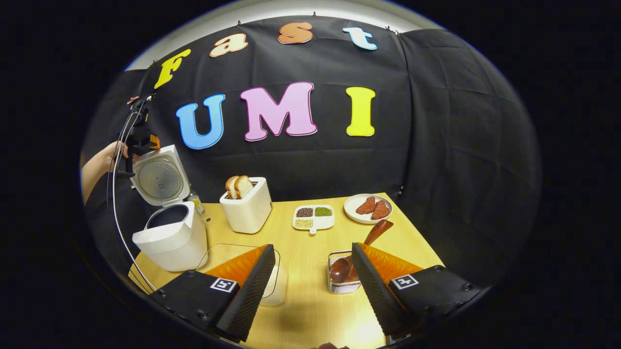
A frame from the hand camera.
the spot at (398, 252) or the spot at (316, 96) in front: the spot at (398, 252)
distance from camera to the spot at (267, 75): 23.0in
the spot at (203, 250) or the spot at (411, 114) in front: the spot at (203, 250)
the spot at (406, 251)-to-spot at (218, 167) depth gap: 14.6in
